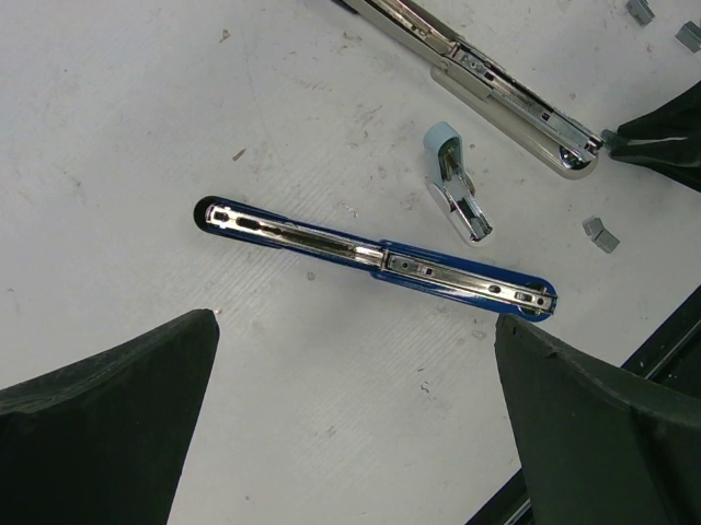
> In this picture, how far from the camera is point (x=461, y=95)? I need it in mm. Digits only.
374
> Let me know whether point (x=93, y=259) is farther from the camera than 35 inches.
no
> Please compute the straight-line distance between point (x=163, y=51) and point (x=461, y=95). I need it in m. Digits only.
0.234
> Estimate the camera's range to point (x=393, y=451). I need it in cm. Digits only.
38.7
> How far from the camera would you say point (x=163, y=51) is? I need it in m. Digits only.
0.371
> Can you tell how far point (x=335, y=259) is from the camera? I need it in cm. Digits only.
35.6
